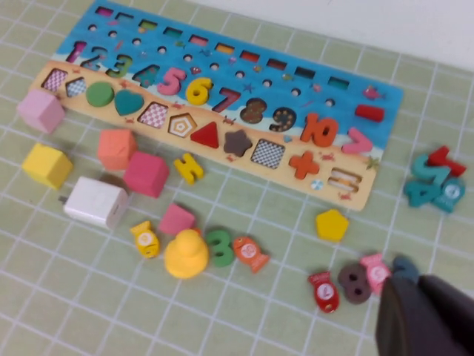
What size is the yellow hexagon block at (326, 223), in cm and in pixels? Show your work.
Actual size ≈ 3.5 cm
Endpoints: (315, 218), (345, 232)
Size in pixels = √((345 − 315)² + (232 − 218)²) = 33 px
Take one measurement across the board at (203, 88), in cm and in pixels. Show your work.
Actual size ≈ 46.1 cm
Endpoints: (64, 40), (383, 151)
Size in pixels = √((383 − 64)² + (151 − 40)²) = 338 px
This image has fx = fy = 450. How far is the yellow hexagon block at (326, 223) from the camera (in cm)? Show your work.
Distance = focal length × actual size / size in pixels = 450 × 3.5 / 33 = 47.7 cm
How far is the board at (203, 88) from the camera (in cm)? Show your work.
Distance = focal length × actual size / size in pixels = 450 × 46.1 / 338 = 61.4 cm
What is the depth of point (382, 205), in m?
0.530
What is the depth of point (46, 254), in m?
0.510
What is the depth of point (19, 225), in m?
0.526
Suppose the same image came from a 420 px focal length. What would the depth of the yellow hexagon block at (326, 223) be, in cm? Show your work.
Distance = focal length × actual size / size in pixels = 420 × 3.5 / 33 = 44.5 cm
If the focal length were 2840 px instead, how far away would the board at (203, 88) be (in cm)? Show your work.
Distance = focal length × actual size / size in pixels = 2840 × 46.1 / 338 = 387.3 cm
